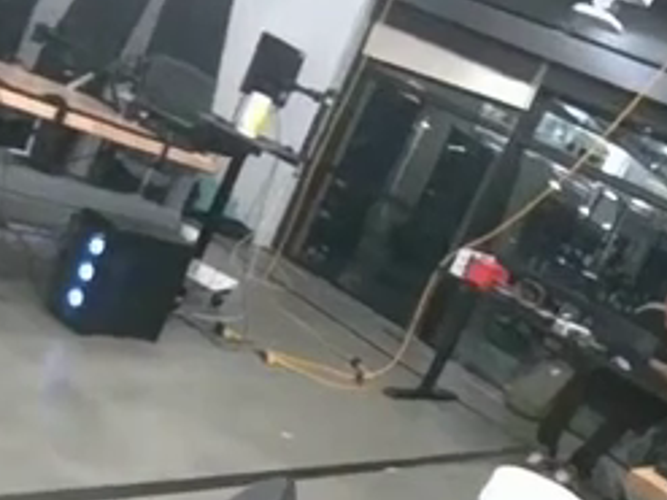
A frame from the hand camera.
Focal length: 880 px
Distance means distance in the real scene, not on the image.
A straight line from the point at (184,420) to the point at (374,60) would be 3.37 meters long.
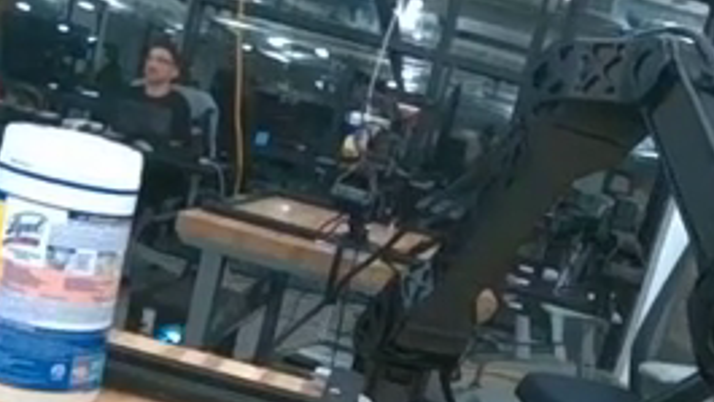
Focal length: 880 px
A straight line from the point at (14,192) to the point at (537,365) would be 2.69 meters long.
